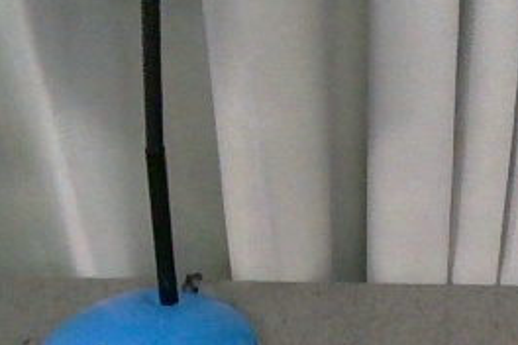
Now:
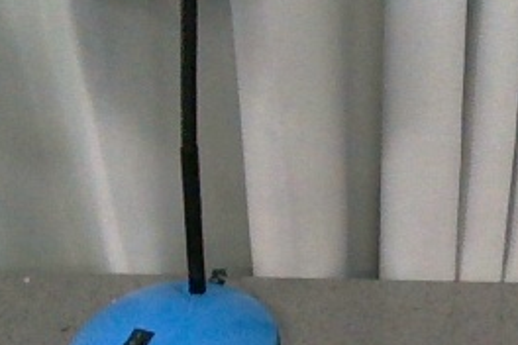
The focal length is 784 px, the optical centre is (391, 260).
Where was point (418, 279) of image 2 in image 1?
[408, 282]
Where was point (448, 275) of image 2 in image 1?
[440, 278]
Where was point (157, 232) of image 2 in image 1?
[127, 233]
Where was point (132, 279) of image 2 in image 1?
[100, 284]
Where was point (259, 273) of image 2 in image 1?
[238, 276]
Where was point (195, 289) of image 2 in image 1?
[166, 299]
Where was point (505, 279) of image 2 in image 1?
[501, 282]
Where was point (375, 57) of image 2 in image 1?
[360, 45]
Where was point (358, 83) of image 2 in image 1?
[341, 73]
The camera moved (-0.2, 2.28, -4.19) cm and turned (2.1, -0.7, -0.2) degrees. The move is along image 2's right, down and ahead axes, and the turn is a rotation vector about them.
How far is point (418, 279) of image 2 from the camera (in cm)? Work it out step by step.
In image 1: (408, 282)
Lens distortion: small
With the camera's turn undone = (408, 282) rotated by (-2.1, 0.7, 0.2) degrees = (417, 311)
Parallax in y = 311 − 279 = 32 px
Pixels from centre = 311 − 260 = 51 px
Depth = (focal length × move down − pixels from centre × move ahead) ÷ parallax = (784 × 2.28 − 51 × (-4.19)) ÷ 32 = (1787.52 − (-213.69)) ÷ 32 = 2001.21 ÷ 32 = 62.5 cm
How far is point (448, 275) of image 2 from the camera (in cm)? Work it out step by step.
In image 1: (440, 278)
Lens distortion: small
With the camera's turn undone = (440, 278) rotated by (-2.1, 0.7, 0.2) degrees = (450, 307)
Parallax in y = 307 − 275 = 32 px
Pixels from centre = 307 − 260 = 47 px
Depth = (focal length × move down − pixels from centre × move ahead) ÷ parallax = (784 × 2.28 − 47 × (-4.19)) ÷ 32 = (1787.52 − (-196.93)) ÷ 32 = 1984.45 ÷ 32 = 62.0 cm
